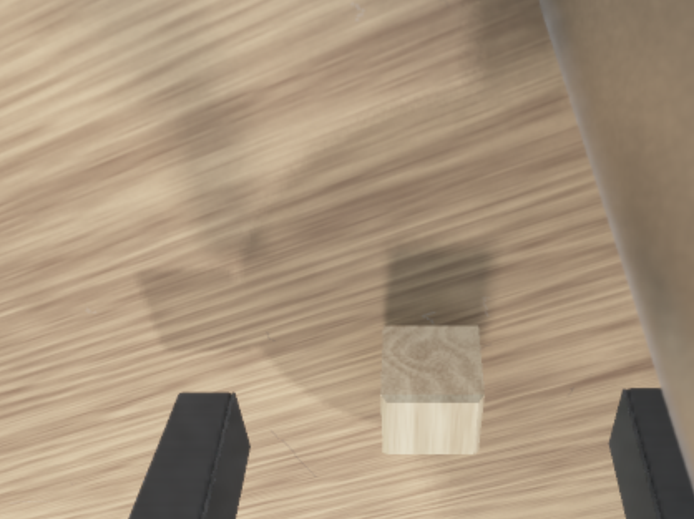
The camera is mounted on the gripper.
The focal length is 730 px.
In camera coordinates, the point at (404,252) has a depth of 14.2 cm.
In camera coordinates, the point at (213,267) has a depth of 14.8 cm.
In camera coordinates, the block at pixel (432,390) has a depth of 14.1 cm.
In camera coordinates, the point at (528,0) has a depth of 10.5 cm.
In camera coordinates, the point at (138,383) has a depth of 17.5 cm.
